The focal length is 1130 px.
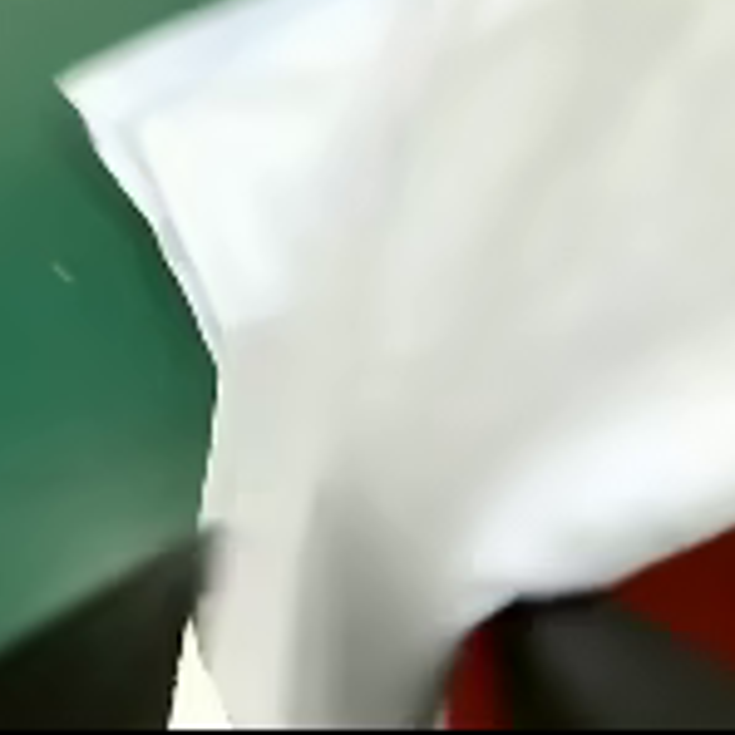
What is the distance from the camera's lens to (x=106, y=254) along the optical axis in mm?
401

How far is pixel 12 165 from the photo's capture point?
411 mm

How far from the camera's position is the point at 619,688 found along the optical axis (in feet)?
0.398

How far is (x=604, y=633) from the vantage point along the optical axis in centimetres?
13.2

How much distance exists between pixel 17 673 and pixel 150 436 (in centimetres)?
28.1

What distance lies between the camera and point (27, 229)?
40.8 cm

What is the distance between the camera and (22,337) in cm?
40.4

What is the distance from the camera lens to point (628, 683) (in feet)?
0.394

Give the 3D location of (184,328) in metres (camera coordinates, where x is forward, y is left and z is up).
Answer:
(0.393, 0.064, 0.014)

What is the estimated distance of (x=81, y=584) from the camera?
0.393 metres

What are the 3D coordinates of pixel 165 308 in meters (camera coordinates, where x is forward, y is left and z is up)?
(0.395, 0.071, 0.021)

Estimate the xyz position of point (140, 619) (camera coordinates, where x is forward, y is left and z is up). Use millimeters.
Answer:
(131, 27, -30)

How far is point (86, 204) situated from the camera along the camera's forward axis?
15.93 inches
